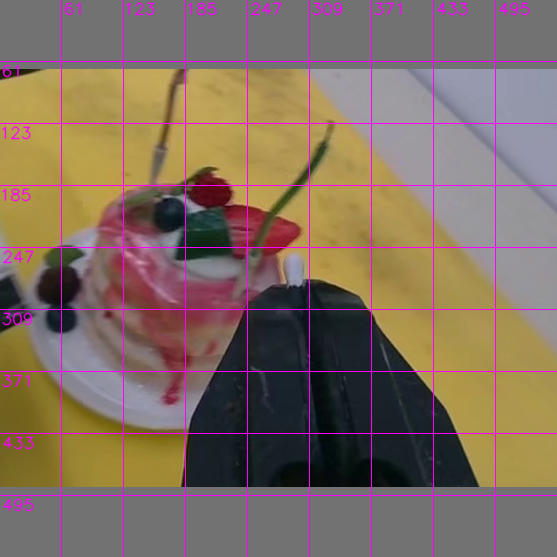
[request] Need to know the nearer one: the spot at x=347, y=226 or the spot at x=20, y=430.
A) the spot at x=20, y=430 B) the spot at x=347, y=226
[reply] A)
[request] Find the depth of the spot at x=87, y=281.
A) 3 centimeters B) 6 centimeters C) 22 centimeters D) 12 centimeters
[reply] C)
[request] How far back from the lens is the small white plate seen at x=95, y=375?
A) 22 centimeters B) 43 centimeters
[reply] A)
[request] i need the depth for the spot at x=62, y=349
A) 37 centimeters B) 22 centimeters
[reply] B)
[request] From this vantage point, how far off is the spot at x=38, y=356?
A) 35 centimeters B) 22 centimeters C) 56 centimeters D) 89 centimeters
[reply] B)
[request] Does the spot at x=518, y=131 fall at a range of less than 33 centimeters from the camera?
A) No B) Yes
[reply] A)
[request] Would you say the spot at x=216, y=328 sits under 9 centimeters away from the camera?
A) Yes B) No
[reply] B)
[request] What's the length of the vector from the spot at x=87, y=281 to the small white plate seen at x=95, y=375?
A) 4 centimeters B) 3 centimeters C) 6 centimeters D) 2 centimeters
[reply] A)
